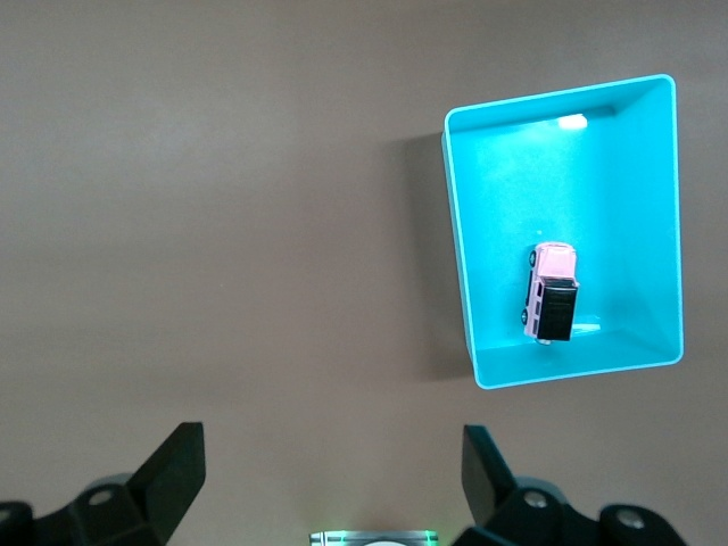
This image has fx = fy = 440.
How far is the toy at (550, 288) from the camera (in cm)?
55.5
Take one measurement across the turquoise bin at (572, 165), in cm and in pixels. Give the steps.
True span: about 31.5 cm
Edge pixels: (556, 92), (590, 373)
Span in pixels = sqrt((590 - 556)^2 + (373 - 92)^2) = 283 px
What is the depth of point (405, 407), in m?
0.622
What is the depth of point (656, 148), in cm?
48.8
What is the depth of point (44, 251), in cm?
60.4
